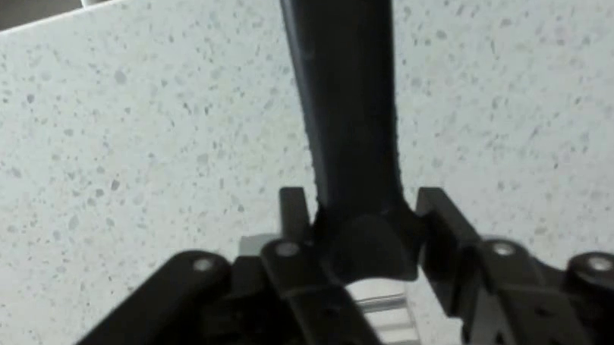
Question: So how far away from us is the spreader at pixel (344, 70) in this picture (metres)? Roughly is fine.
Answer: About 0.14 meters

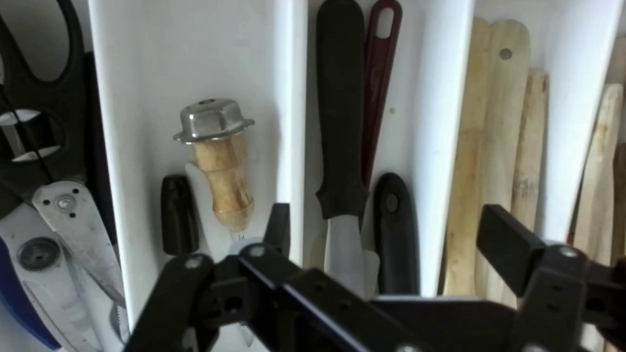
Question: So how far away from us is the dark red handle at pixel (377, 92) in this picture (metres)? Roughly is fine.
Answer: About 0.23 meters

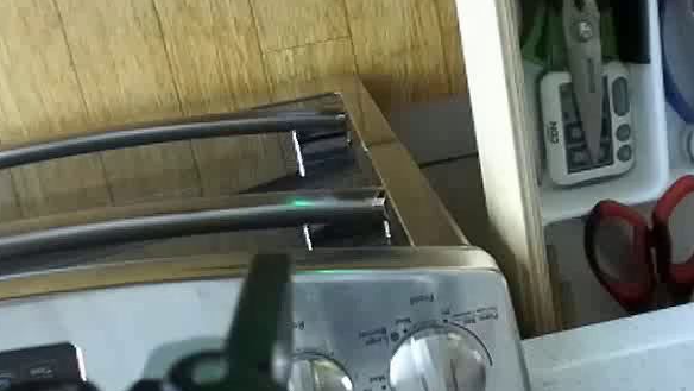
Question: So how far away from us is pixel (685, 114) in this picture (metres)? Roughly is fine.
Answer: About 0.59 meters

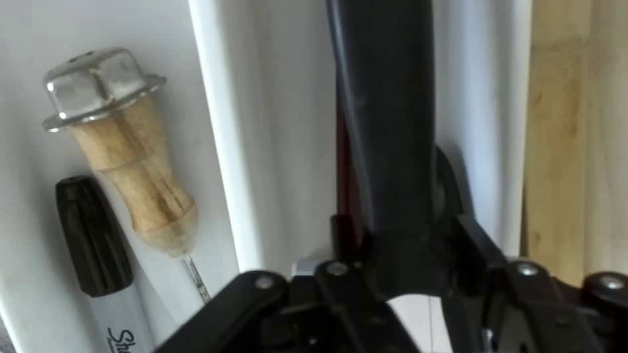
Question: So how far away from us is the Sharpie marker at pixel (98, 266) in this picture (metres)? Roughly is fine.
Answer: About 0.21 meters

